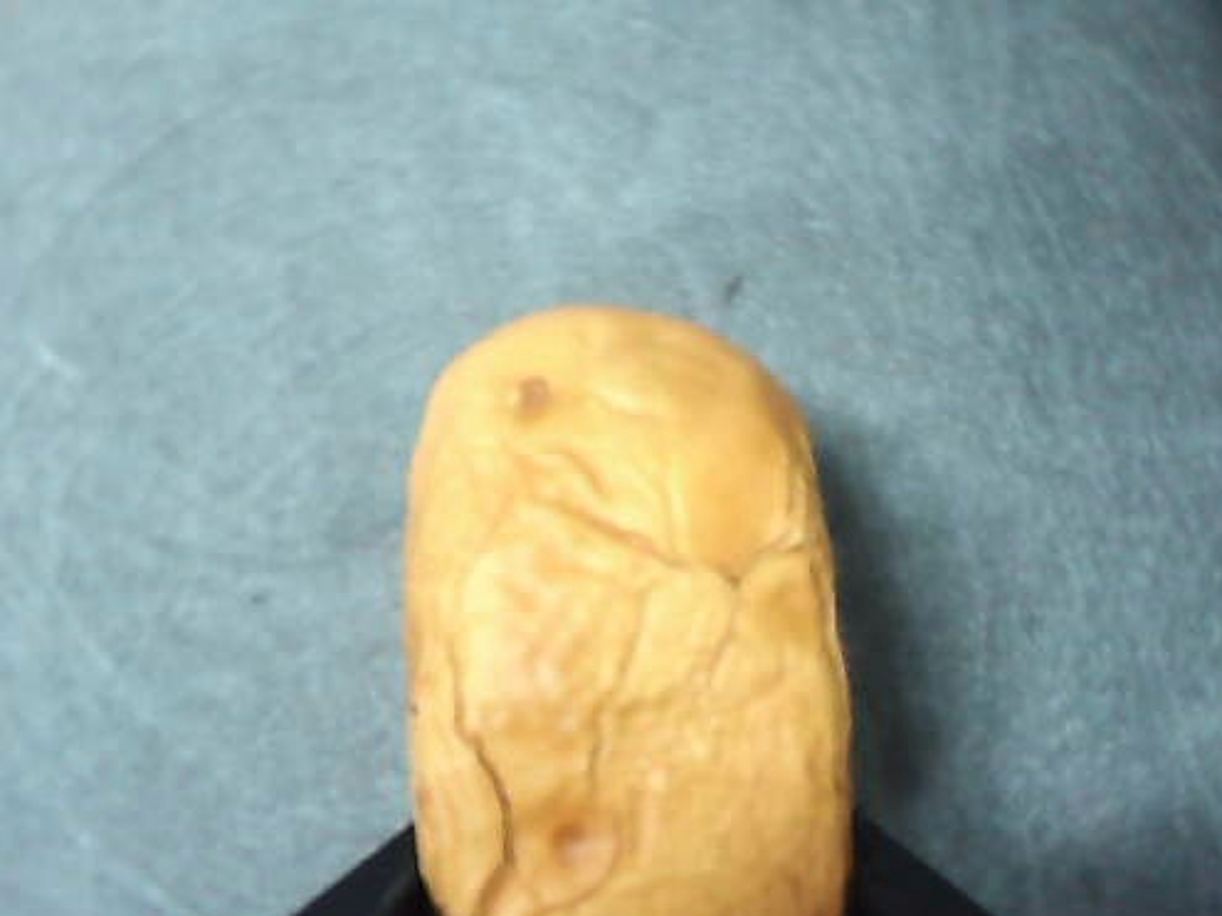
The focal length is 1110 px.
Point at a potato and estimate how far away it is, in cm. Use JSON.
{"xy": [625, 717], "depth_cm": 9.9}
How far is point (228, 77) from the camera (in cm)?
17.3
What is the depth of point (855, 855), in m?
0.11
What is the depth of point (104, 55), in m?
0.17
